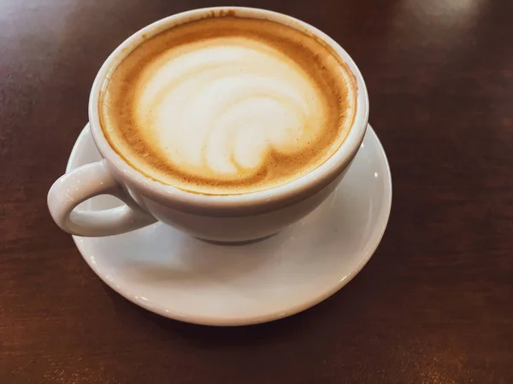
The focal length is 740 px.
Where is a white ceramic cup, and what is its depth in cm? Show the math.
Location: (191, 204)
Edges: (48, 204), (366, 127)
Size in the image = √((366 - 48)² + (204 - 127)²) = 327 px
True size ≈ 13.2 cm
Distance = focal length × true size / size in the image = 740 × 13.2 / 327 = 29.9 cm
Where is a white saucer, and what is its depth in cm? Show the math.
Location: (246, 267)
Edges: (97, 275), (382, 231)
Size in the image = √((382 - 97)² + (275 - 231)²) = 288 px
True size ≈ 12.6 cm
Distance = focal length × true size / size in the image = 740 × 12.6 / 288 = 32.4 cm
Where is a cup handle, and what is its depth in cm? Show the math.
Location: (86, 190)
Edges: (50, 189), (151, 223)
Size in the image = √((151 - 50)² + (223 - 189)²) = 107 px
True size ≈ 4.4 cm
Distance = focal length × true size / size in the image = 740 × 4.4 / 107 = 30.4 cm
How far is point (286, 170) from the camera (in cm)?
30.7
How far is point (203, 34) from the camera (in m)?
0.362
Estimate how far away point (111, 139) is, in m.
0.308
